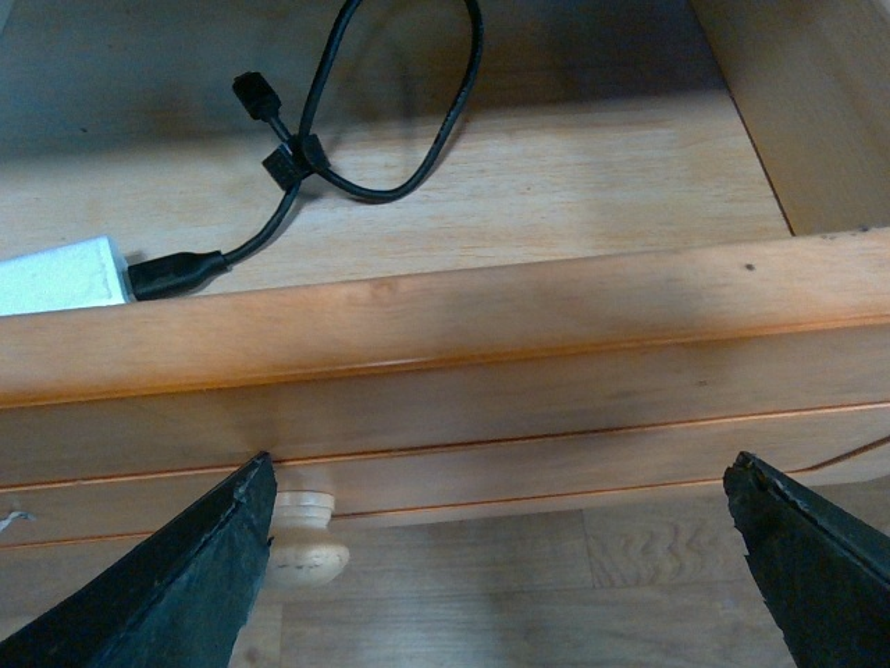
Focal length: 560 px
Estimate the camera's range to the round wooden knob located at (308, 536). Measure in centimetres. A rough figure will do.
Answer:
Approx. 12 centimetres
What horizontal-and-vertical displacement aligns the gripper with the round wooden knob located at (308, 536)? Measure in centimetres. A rough figure will do.
Answer:
Left by 4 centimetres / down by 3 centimetres
